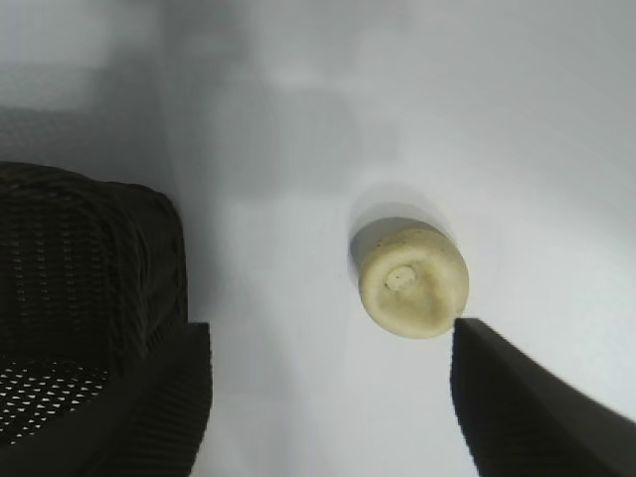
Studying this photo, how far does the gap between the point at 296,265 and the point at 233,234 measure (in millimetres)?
45

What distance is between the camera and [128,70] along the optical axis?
1.044ft

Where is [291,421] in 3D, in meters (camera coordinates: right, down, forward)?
(-0.019, 0.126, 0.332)

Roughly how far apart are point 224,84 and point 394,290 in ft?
0.518

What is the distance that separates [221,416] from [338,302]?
115 mm

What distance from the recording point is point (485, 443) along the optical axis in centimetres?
10.3

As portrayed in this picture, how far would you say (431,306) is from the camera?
275 mm

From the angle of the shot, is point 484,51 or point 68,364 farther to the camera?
point 68,364

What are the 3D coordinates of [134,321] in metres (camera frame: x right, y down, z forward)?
(-0.084, 0.042, 0.230)

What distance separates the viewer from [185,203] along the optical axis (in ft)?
1.056

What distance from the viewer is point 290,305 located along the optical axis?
319 mm

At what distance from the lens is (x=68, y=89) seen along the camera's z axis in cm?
32.8

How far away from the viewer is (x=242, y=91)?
12.01 inches

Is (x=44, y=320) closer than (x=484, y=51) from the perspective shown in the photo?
No

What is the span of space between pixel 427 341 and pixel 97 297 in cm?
21.6

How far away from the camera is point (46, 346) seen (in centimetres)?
35.6

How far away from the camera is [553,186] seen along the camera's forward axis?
0.277m

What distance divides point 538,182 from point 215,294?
204mm

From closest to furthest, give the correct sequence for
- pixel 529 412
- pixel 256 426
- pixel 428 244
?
1. pixel 529 412
2. pixel 428 244
3. pixel 256 426

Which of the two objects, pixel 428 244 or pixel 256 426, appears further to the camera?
pixel 256 426

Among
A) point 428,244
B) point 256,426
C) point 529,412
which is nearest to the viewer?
point 529,412

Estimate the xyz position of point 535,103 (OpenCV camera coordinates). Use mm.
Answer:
(114, -66, 273)

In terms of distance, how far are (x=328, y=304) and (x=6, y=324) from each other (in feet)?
0.756
